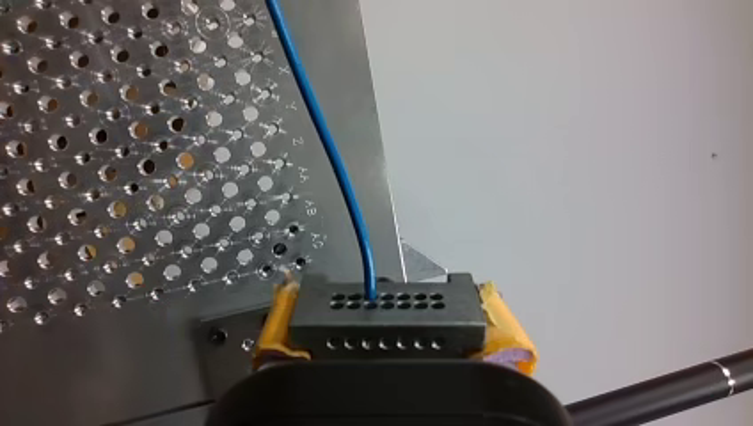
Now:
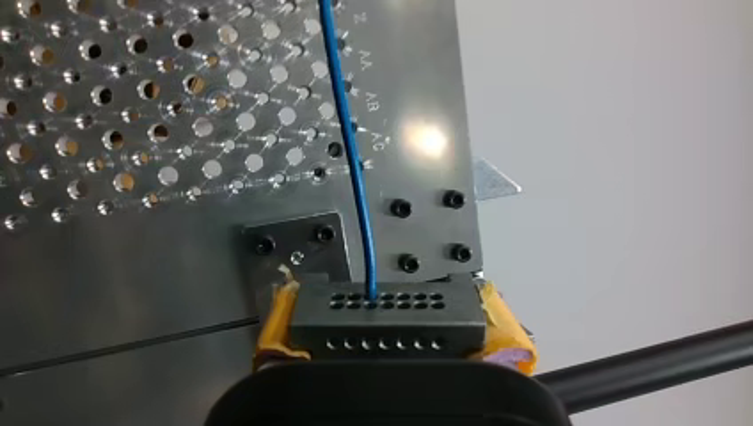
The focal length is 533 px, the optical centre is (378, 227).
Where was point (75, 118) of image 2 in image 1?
[55, 237]
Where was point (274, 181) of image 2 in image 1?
[227, 279]
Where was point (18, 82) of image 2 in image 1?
[7, 210]
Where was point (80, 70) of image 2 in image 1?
[59, 195]
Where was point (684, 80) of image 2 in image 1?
[588, 170]
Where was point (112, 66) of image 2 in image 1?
[86, 192]
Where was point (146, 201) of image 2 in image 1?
[116, 302]
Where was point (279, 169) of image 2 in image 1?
[231, 269]
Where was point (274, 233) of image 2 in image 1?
[226, 325]
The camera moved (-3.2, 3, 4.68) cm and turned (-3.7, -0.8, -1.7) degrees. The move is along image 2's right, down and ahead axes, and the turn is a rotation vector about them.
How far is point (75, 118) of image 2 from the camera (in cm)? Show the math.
Same point in image 1: (55, 237)
Lens distortion: small
Without the rotation = (55, 237) rotated by (3.7, 0.8, 1.7) degrees = (65, 193)
Parallax in y = 193 − 118 = 75 px
Pixels from centre = 193 − 227 = -34 px
Depth = (focal length × move down − pixels from centre × move ahead) / parallax = (533 × 3 − (-34) × 4.68) / 75 = (1599 − (-159.12)) / 75 = 1758.12 / 75 = 23.4 cm
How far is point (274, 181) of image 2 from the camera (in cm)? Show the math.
Same point in image 1: (227, 279)
Lens distortion: small
Without the rotation = (227, 279) rotated by (3.7, 0.8, 1.7) degrees = (235, 240)
Parallax in y = 240 − 181 = 59 px
Pixels from centre = 240 − 227 = 13 px
Depth = (focal length × move down − pixels from centre × move ahead) / parallax = (533 × 3 − 13 × 4.68) / 59 = (1599 − 60.84) / 59 = 1538.16 / 59 = 26.1 cm
